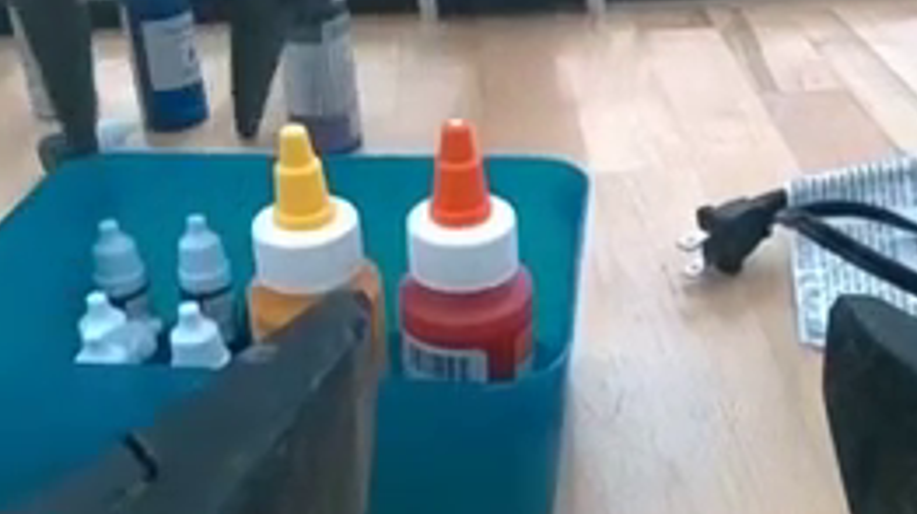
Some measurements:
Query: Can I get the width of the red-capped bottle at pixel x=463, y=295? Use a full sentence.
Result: The real width of the red-capped bottle at pixel x=463, y=295 is roughly 2.6 centimeters.
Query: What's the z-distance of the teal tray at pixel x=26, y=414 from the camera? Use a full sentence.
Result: The distance between the lens and the teal tray at pixel x=26, y=414 is 28.5 centimeters.
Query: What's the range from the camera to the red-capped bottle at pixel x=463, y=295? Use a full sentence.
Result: The range from the camera to the red-capped bottle at pixel x=463, y=295 is 27.2 centimeters.
